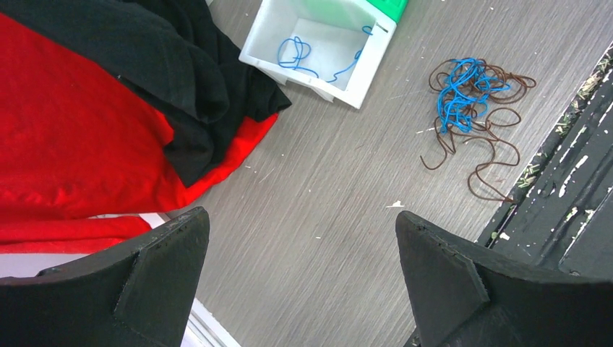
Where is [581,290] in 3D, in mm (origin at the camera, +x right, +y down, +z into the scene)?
(43, 18, 48)

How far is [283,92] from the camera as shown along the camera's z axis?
49.8 centimetres

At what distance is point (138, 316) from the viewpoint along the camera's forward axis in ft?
0.282

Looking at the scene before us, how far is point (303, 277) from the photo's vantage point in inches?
17.88

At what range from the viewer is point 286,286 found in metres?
0.464

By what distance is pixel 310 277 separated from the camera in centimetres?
45.0

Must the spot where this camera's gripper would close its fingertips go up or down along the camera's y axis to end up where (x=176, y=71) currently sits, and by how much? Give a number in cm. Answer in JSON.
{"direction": "up", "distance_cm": 10.0}

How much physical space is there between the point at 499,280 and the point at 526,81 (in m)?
0.384

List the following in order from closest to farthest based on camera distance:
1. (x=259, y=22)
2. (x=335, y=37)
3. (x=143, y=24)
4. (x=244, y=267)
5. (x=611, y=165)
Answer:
(x=143, y=24) → (x=611, y=165) → (x=259, y=22) → (x=335, y=37) → (x=244, y=267)

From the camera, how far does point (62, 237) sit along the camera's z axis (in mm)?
348

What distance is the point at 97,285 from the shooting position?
0.069 metres

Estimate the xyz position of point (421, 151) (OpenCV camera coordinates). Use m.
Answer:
(0.149, -0.031, 0.401)

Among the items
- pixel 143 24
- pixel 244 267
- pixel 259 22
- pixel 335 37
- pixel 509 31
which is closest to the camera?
pixel 143 24

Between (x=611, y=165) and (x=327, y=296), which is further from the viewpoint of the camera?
(x=327, y=296)

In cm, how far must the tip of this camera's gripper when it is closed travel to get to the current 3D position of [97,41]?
18.9

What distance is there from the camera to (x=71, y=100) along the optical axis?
400 mm

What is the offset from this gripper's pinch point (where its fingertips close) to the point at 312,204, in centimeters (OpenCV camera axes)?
(1.2, 2.4, 31.0)

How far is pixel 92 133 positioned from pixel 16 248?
6.53 inches

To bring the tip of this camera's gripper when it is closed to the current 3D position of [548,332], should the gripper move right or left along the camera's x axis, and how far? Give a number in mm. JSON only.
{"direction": "right", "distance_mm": 48}

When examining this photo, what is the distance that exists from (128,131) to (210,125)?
12.0 centimetres

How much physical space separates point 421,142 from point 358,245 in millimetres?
159

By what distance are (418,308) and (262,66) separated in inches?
14.87

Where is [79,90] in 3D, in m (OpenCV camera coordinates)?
(-0.301, -0.114, 0.411)

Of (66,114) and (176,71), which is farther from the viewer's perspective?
(66,114)

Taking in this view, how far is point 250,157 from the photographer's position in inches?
20.23

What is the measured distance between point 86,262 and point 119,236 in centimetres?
37.1

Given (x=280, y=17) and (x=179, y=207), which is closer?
(x=280, y=17)
